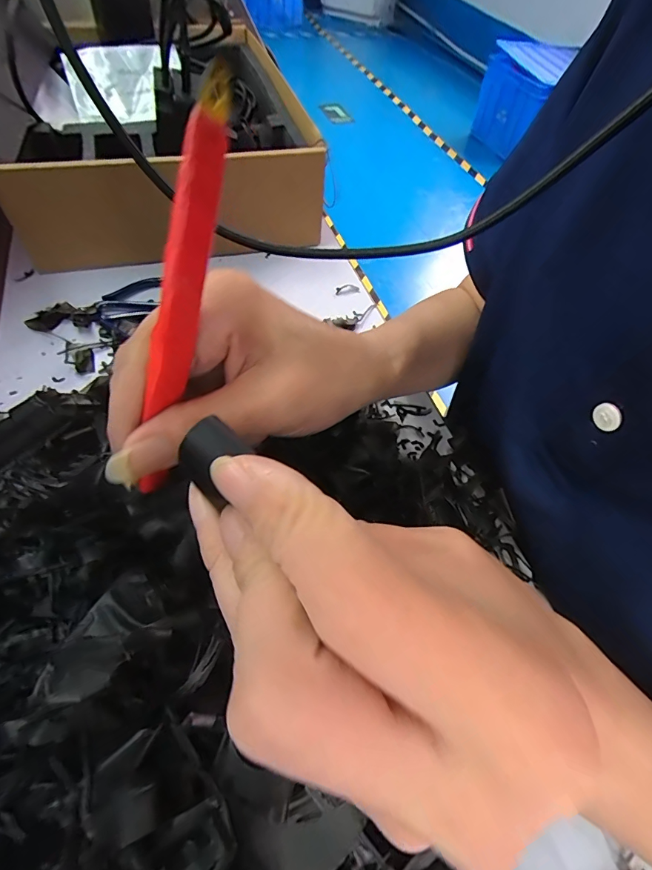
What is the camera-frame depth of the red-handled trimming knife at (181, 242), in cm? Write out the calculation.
Opposite edges: (217, 63), (156, 415)
True size across the line of sight ≈ 10.8 cm
Size in the image = √((217 − 156)² + (415 − 63)²) = 357 px
Focal length ≈ 420 px
Distance from the camera = focal length × true size / size in the image = 420 × 10.8 / 357 = 12.7 cm
